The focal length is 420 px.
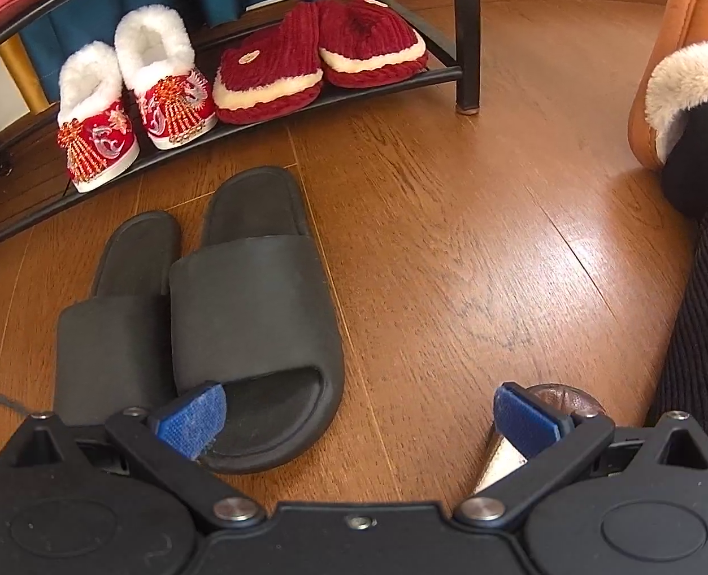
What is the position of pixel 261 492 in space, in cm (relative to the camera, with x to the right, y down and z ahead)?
(-6.0, 13.1, 24.4)

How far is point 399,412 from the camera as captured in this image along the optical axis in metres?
0.265

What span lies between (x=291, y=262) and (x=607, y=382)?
238 millimetres

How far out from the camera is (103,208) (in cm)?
45.1

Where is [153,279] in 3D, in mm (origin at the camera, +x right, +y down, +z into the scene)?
(-174, -7, 338)

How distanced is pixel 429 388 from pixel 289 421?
0.309 ft

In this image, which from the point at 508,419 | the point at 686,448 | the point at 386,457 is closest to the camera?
the point at 686,448

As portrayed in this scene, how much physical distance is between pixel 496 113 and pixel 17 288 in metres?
0.621

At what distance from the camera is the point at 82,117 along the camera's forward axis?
13.48 inches

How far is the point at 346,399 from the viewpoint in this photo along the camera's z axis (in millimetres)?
276

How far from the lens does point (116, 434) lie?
0.071 meters

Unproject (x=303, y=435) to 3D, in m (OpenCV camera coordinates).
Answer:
(-0.031, 0.090, 0.246)

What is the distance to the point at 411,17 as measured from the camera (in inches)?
19.49

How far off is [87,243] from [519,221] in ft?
1.506

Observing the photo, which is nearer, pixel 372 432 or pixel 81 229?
pixel 372 432

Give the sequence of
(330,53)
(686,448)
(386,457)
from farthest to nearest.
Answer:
(330,53)
(386,457)
(686,448)

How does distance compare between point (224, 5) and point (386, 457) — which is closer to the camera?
point (386, 457)

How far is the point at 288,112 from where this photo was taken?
0.366 m

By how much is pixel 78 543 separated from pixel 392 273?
0.986 feet

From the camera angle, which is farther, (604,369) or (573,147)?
(573,147)

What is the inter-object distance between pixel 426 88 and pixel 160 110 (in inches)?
12.63

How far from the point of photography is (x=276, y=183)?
15.19 inches

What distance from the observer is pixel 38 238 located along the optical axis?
1.475 feet
